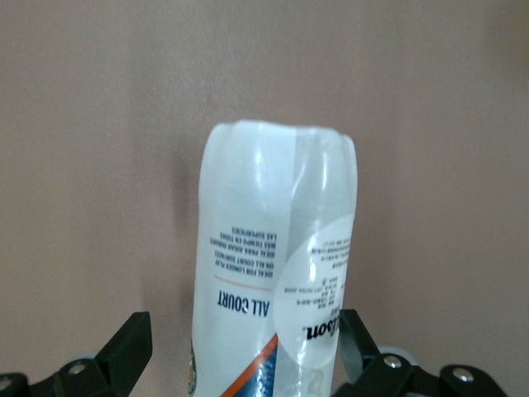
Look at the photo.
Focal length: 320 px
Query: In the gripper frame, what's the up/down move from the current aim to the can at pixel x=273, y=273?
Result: 0.035 m up
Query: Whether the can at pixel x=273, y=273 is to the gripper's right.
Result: Yes
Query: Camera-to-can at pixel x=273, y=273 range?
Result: 0.125 m
